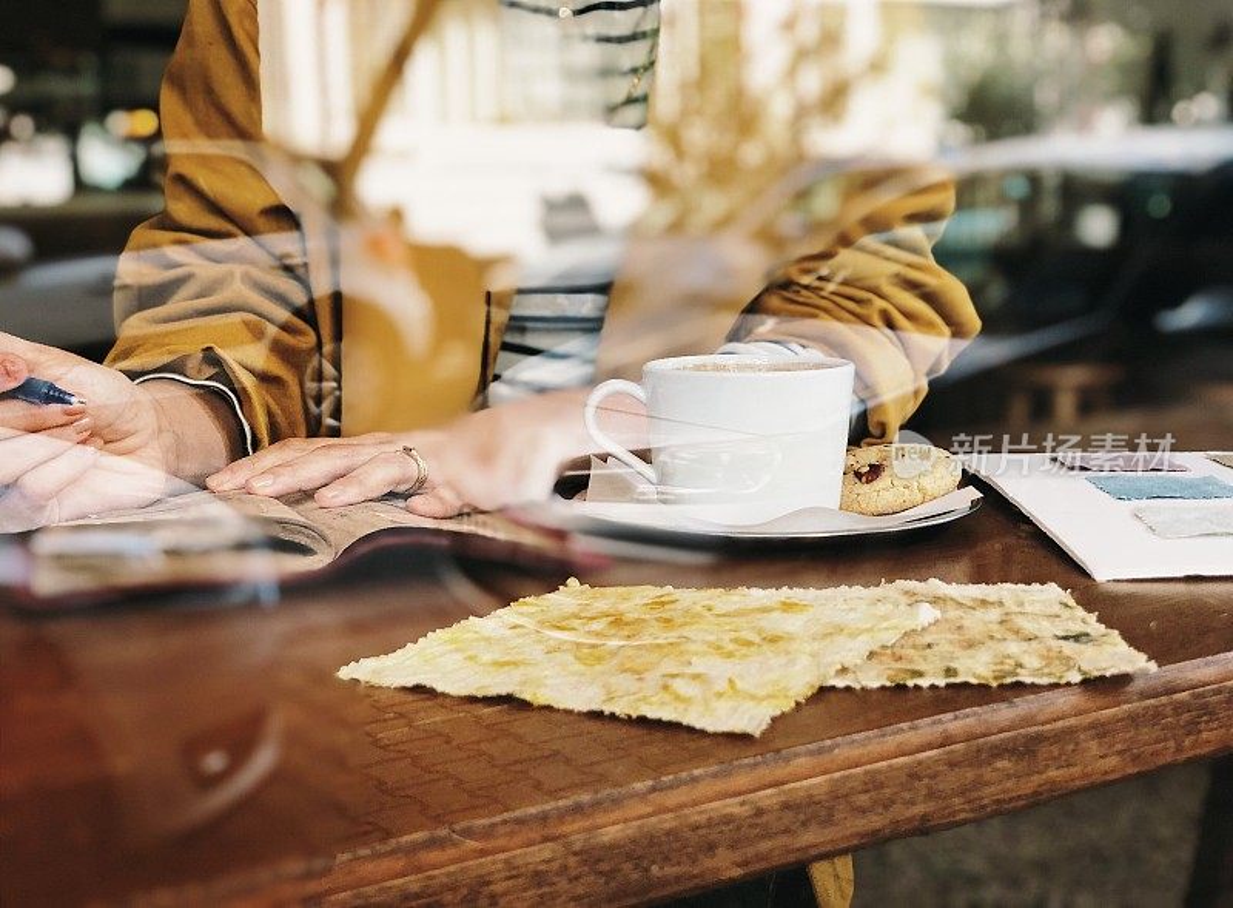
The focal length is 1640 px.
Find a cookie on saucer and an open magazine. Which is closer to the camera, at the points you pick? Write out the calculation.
Cookie on saucer: at (896, 477), depth: about 79.2 cm
Open magazine: at (238, 543), depth: about 65.6 cm
Compare the depths: 65.6 < 79.2
Answer: open magazine
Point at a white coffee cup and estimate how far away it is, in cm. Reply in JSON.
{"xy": [739, 427], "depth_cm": 71.7}
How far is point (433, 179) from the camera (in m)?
1.17
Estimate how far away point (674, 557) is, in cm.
73.0
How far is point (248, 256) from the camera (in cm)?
104.2
